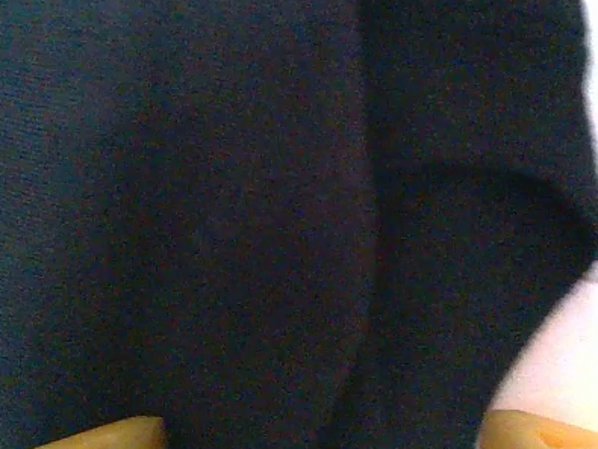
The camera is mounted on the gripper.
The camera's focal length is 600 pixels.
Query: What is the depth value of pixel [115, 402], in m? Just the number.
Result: 0.092
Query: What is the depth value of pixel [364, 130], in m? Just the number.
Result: 0.092
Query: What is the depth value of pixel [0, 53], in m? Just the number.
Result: 0.090
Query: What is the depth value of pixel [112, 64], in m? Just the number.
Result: 0.089
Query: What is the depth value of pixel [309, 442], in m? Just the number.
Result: 0.090
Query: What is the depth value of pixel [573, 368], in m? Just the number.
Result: 0.092
